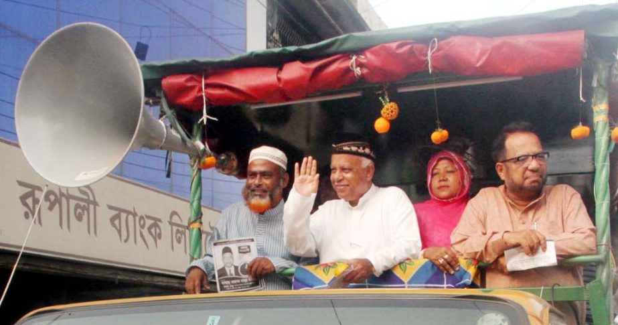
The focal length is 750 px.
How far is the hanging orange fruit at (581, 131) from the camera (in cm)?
402.0
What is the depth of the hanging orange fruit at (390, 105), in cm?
428.1
